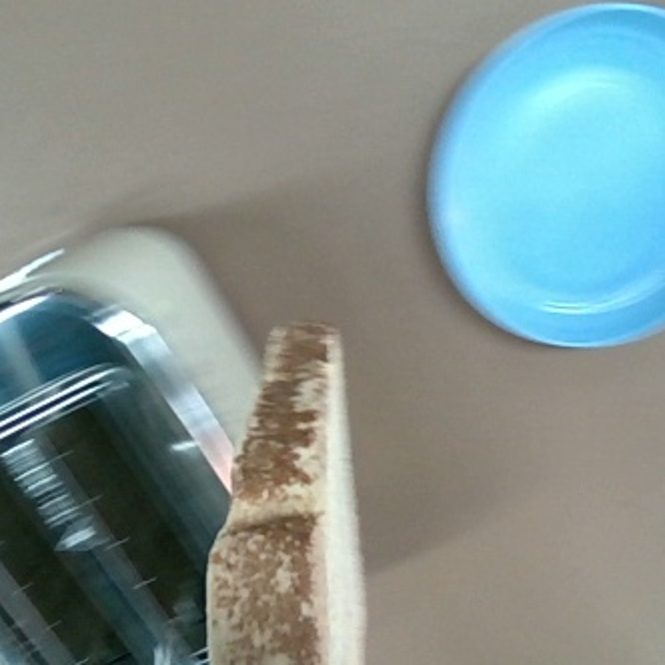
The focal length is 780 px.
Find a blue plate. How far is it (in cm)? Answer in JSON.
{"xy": [599, 173], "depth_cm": 47.6}
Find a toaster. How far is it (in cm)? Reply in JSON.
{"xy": [37, 513], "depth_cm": 34.4}
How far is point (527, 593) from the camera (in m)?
0.596
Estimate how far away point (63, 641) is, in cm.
36.7
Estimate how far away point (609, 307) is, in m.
0.504
